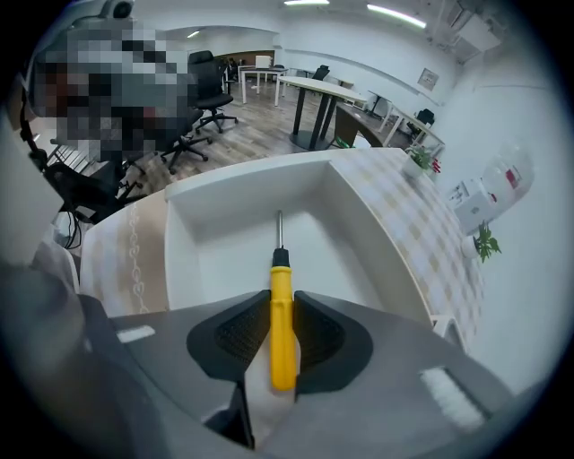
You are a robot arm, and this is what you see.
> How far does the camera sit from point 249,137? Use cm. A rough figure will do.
I'd estimate 159 centimetres.
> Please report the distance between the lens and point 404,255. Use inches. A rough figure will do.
Point 404,255 sits about 7 inches away.
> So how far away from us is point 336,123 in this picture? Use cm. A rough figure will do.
94 centimetres from the camera.
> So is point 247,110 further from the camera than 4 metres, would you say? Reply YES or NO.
NO
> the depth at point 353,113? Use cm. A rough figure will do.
272 centimetres, roughly.
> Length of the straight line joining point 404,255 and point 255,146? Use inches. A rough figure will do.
Close to 70 inches.
